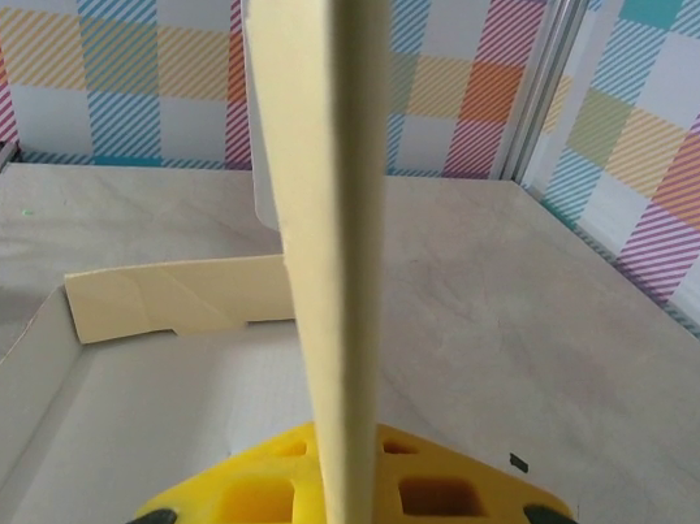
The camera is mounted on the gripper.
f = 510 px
The distance between the lens and the spot at (660, 60) is 61.0cm.
The distance between the lens and the spot at (543, 212) is 73.1cm.
The distance between the lens and the spot at (681, 329) is 53.5cm.
The distance between the lens and the spot at (188, 3) is 60.5cm.
The distance between the lens and the spot at (626, 143) is 65.2cm.
